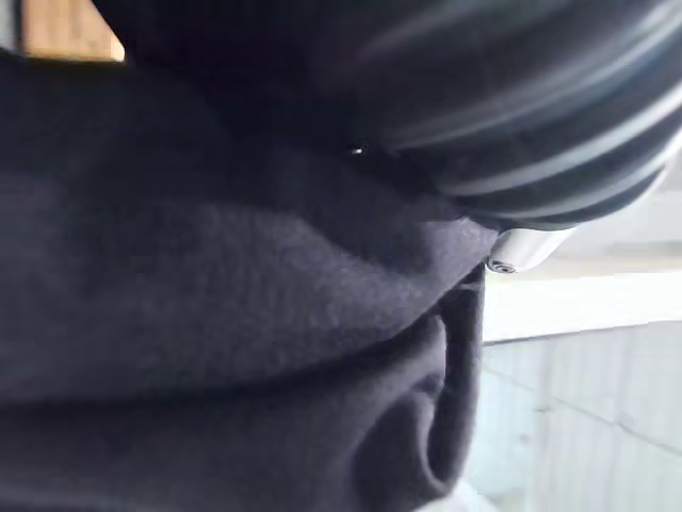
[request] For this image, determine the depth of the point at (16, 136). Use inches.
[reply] 2.7 inches
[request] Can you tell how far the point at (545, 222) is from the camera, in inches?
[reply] 2.8 inches
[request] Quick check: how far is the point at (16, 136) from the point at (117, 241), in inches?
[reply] 1.1 inches
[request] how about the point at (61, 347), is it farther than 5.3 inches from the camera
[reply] no
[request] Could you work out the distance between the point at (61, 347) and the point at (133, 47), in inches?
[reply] 2.7 inches
